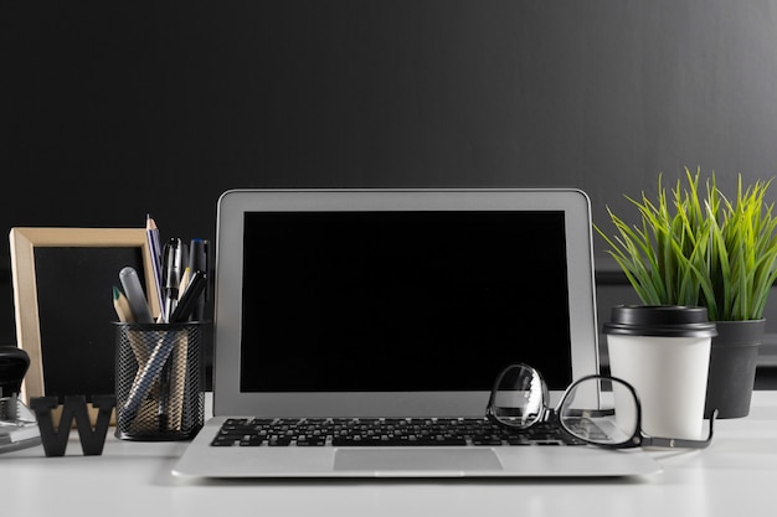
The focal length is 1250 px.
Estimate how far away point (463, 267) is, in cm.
108.2
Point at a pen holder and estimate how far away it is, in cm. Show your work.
Location: (159, 381)
Edges: (157, 440), (161, 324)
Apparent span = sqrt((161 - 157)**2 + (440 - 324)**2) = 116 px
Physical span ~ 9.4 cm
Distance from the camera = focal length * physical span / apparent span = 1250 * 9.4 / 116 = 101.3 cm
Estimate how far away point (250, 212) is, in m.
1.09
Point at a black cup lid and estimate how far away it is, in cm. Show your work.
Location: (659, 321)
Edges: (605, 324), (714, 322)
Apparent span = sqrt((714 - 605)**2 + (324 - 322)**2) = 109 px
Physical span ~ 8.5 cm
Distance from the camera = focal length * physical span / apparent span = 1250 * 8.5 / 109 = 97.5 cm
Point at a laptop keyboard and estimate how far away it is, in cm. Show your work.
Location: (380, 433)
Edges: (219, 433), (581, 443)
Apparent span = sqrt((581 - 219)**2 + (443 - 433)**2) = 362 px
Physical span ~ 27.8 cm
Distance from the camera = focal length * physical span / apparent span = 1250 * 27.8 / 362 = 96.0 cm
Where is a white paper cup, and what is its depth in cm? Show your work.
Location: (663, 365)
Edges: (646, 306), (687, 438)
Apparent span = sqrt((687 - 646)**2 + (438 - 306)**2) = 138 px
Physical span ~ 10.8 cm
Distance from the camera = focal length * physical span / apparent span = 1250 * 10.8 / 138 = 97.8 cm
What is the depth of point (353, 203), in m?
1.10
